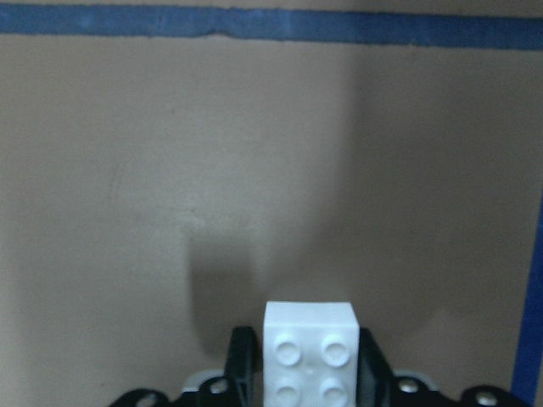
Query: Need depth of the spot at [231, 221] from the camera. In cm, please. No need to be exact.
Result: 15 cm
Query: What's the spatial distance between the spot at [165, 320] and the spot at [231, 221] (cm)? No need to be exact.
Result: 5 cm
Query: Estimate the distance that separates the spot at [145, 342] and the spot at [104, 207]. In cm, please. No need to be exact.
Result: 6 cm
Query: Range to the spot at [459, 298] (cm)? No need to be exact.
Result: 15 cm
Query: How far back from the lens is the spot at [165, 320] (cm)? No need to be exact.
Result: 16 cm
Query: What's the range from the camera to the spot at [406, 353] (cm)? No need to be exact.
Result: 16 cm
